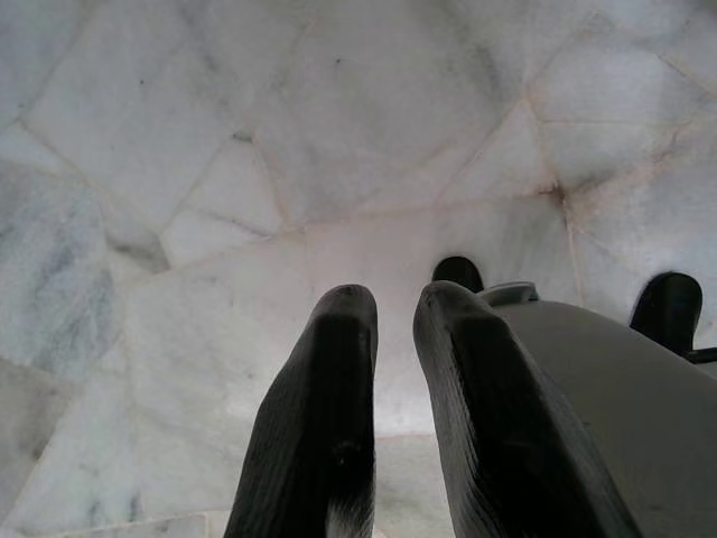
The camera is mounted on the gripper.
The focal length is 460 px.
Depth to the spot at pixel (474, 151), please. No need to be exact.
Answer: 25 in.
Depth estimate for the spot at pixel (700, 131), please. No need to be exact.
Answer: 24 in.
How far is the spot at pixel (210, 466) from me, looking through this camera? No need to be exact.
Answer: 29 in.
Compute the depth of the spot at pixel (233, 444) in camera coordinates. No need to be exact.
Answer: 28 in.
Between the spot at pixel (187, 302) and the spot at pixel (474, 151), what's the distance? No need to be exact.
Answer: 20 in.
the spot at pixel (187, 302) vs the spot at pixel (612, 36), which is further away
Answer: The spot at pixel (187, 302).
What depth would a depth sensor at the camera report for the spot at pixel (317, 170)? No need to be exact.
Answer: 27 in.
